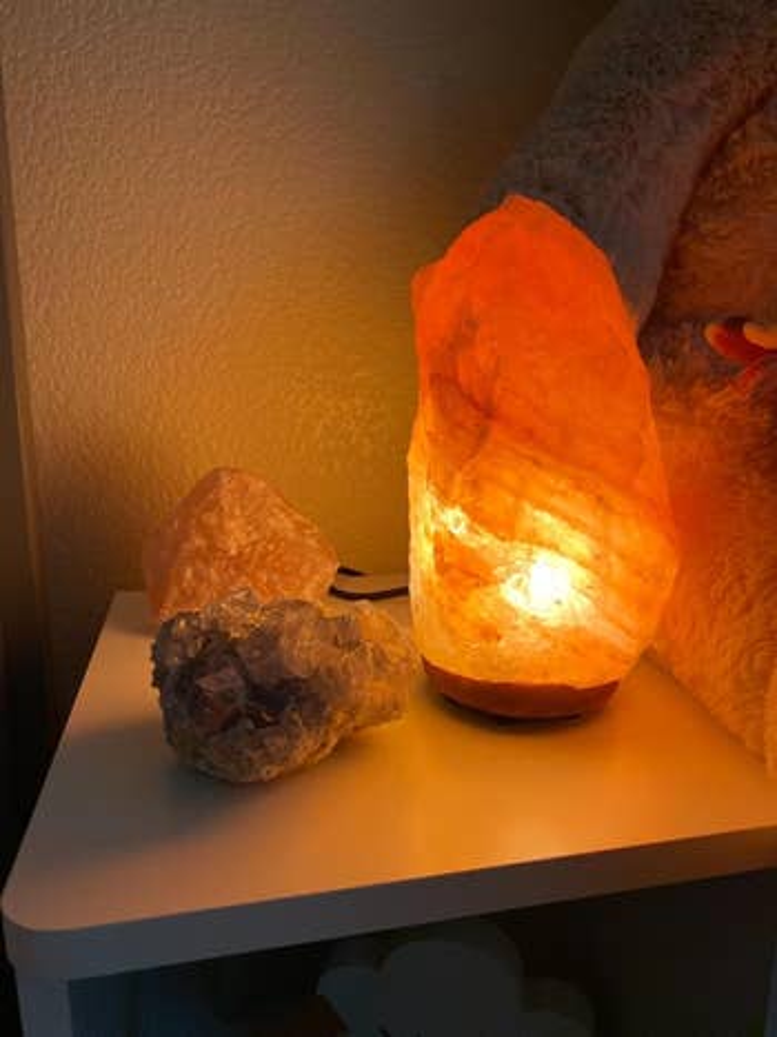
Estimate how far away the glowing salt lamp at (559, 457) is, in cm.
46.4
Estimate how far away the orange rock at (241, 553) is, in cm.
61.5
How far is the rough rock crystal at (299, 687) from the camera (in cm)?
46.0
